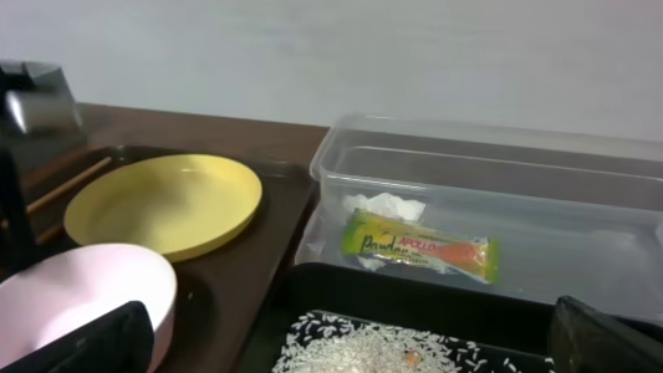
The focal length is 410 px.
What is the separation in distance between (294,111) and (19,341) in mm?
448

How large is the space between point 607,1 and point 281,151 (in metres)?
0.438

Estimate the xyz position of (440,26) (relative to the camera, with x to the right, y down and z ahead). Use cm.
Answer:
(14.3, -20.8, 52.2)

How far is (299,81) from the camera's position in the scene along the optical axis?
0.602m

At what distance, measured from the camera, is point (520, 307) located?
0.265 meters

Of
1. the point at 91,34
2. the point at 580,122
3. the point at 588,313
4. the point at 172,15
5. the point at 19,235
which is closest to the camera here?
the point at 588,313

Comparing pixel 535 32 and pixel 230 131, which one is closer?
pixel 535 32

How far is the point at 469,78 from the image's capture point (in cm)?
54.4

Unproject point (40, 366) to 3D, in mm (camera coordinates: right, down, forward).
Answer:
(-49, 31, 69)

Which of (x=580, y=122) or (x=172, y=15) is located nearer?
(x=580, y=122)

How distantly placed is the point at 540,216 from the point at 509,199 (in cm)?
5.3

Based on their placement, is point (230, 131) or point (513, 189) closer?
point (513, 189)

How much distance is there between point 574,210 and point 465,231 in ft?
0.391

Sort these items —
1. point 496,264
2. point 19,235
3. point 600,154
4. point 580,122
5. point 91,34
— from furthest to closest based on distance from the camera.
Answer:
point 91,34, point 580,122, point 600,154, point 496,264, point 19,235

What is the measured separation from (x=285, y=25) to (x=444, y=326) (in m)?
0.454

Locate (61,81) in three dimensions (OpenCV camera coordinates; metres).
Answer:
(-0.357, -0.139, 0.539)

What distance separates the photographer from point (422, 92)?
56.9 centimetres

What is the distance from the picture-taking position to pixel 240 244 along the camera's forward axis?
375mm

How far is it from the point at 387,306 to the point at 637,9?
46.8 cm

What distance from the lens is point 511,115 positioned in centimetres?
55.4

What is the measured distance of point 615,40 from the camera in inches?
19.02

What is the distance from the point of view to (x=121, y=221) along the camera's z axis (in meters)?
0.402

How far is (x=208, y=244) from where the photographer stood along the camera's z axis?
0.355 metres
